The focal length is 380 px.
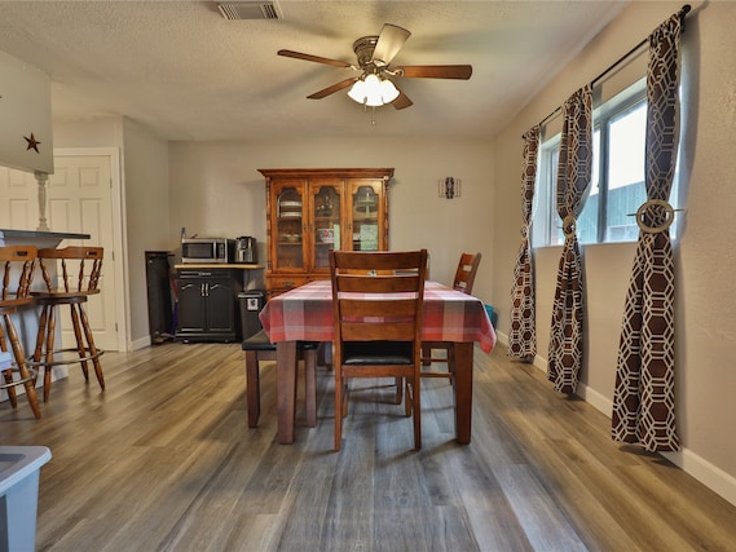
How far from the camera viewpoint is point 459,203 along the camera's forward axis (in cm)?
448

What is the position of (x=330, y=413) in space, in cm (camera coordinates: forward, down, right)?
(224, 82, -22)

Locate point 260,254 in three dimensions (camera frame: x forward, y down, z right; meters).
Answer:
(4.53, -0.26, -1.28)

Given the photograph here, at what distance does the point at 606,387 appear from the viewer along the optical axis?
2151 mm

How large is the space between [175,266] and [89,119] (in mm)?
1619

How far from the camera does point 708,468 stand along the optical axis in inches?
57.8

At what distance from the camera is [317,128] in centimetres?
409

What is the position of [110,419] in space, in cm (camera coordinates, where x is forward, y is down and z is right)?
(216, 81, -146)

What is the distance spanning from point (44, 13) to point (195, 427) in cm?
246

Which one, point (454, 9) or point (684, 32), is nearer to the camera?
point (684, 32)

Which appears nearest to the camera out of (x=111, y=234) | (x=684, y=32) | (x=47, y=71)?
(x=684, y=32)

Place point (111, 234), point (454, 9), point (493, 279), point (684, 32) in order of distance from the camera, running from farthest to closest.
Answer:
point (493, 279) > point (111, 234) > point (454, 9) > point (684, 32)

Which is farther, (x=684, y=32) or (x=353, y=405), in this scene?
(x=353, y=405)

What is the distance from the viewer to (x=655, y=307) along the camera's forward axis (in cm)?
163

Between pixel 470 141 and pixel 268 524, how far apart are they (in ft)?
14.0

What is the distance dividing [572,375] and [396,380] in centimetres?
113

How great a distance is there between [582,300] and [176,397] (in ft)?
8.89

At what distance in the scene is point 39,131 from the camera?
2.92 metres

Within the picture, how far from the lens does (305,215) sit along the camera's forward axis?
417 centimetres

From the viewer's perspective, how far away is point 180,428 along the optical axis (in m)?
2.04

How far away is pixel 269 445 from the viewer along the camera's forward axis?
185 centimetres

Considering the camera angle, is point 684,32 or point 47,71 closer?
point 684,32

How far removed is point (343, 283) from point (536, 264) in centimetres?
220
